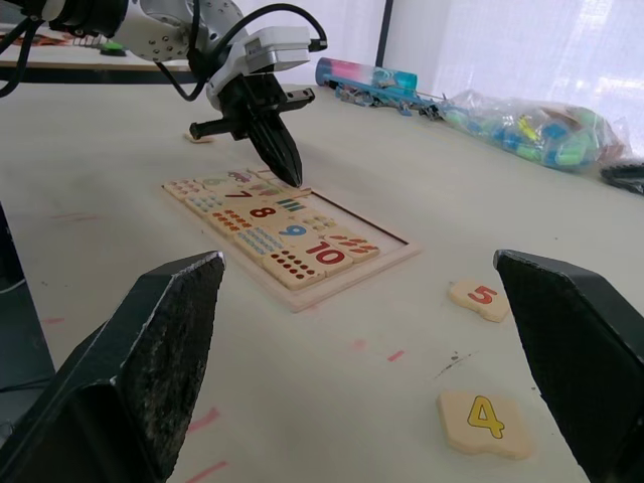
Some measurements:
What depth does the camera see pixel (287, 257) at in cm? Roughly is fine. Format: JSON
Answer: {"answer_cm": 26}
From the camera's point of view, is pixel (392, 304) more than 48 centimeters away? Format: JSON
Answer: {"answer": false}
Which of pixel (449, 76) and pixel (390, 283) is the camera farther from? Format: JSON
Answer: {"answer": "pixel (449, 76)"}
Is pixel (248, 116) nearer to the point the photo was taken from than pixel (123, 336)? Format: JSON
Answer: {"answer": false}
